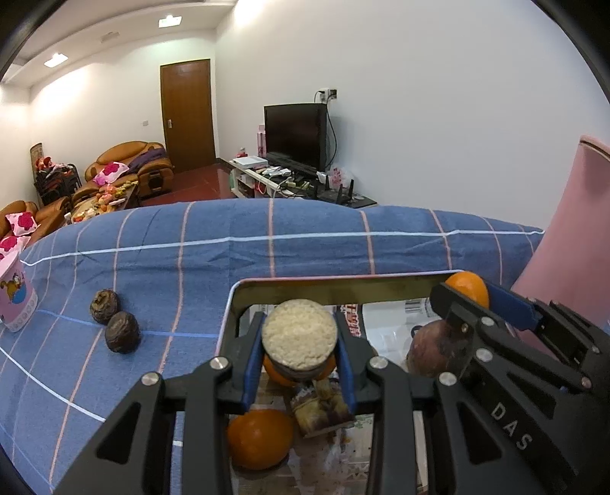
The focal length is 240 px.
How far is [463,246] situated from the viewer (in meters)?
0.206

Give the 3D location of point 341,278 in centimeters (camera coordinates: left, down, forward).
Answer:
(-3.2, 1.4, 16.8)

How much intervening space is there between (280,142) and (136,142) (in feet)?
8.982

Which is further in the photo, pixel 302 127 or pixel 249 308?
pixel 302 127

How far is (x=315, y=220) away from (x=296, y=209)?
0.89 inches

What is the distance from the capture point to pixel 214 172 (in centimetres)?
345.9

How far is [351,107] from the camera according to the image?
1.155 m

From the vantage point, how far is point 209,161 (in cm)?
382.1

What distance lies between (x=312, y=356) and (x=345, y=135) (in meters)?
1.483

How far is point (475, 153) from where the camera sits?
0.683 m

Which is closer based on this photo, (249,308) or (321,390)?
(321,390)

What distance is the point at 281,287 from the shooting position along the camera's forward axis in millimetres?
168

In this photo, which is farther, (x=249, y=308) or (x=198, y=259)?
(x=198, y=259)

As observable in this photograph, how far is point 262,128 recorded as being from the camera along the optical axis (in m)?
1.925

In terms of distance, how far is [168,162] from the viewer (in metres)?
2.623

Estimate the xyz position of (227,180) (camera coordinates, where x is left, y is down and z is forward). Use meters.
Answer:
(1.003, -1.131, 3.076)

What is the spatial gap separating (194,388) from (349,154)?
4.871 ft

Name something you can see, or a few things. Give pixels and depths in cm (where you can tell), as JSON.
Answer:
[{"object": "pink cup", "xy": [13, 296]}, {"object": "brownish chunk", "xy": [323, 404], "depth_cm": 10.3}, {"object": "blue checked cloth", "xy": [267, 251], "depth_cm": 20.7}, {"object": "gold tin tray", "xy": [334, 289], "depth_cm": 17.6}]
